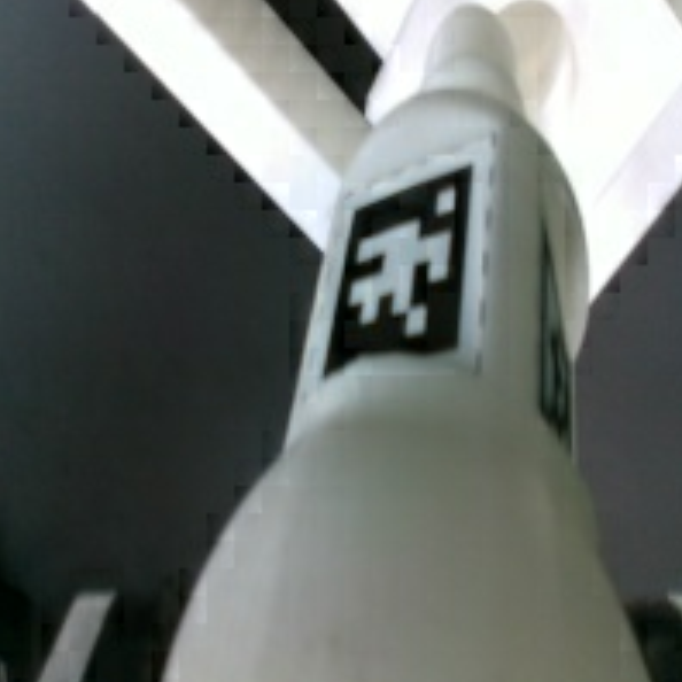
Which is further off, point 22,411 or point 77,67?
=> Point 22,411.
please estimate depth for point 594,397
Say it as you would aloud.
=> Twenty-five centimetres.
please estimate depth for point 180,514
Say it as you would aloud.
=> Thirty-two centimetres.
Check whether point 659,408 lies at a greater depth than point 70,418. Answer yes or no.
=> No.
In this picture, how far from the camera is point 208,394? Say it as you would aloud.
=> Twenty-eight centimetres.
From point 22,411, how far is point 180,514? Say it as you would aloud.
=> Nine centimetres.
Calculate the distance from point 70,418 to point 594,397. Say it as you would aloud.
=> Twenty-seven centimetres.
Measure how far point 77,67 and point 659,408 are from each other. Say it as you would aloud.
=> Twenty-six centimetres.
